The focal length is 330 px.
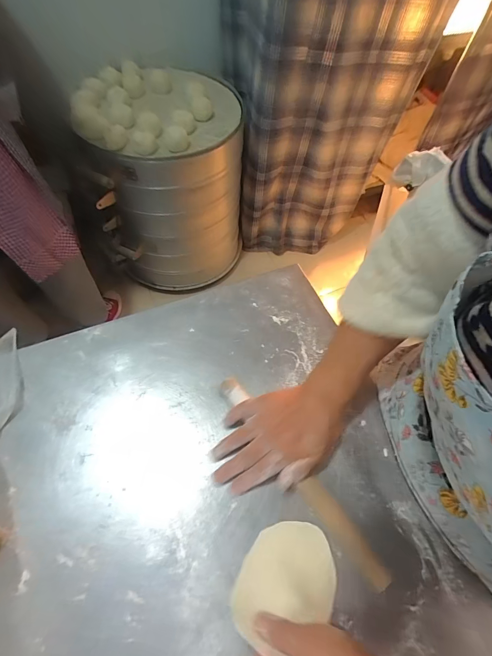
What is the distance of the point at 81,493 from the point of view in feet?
1.267

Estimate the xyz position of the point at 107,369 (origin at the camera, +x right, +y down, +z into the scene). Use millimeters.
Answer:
(-196, 58, 464)

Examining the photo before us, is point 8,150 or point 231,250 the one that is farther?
point 231,250

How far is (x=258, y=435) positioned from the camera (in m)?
0.397

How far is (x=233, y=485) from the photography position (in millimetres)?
390

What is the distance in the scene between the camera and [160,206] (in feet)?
3.597

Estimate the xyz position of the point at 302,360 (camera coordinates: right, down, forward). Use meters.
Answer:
(0.084, 0.048, 0.484)

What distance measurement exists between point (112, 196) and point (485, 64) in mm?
1536

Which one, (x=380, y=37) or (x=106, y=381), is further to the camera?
(x=380, y=37)

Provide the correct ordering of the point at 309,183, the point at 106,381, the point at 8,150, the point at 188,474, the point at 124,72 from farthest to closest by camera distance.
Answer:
the point at 309,183 → the point at 124,72 → the point at 8,150 → the point at 106,381 → the point at 188,474

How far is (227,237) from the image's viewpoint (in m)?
1.377

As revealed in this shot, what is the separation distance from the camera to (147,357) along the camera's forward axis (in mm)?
477

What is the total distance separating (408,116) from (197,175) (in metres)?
1.392

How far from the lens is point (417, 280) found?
0.323m

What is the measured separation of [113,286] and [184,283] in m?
0.322

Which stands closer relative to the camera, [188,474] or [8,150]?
[188,474]

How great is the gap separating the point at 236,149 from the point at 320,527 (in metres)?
1.093

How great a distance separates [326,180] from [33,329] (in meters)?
1.297

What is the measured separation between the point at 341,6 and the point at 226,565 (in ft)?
4.251

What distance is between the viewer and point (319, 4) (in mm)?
945

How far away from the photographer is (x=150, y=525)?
374 millimetres

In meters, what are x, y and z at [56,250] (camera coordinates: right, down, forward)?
(-0.515, -0.211, 0.889)

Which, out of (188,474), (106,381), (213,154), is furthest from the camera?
(213,154)
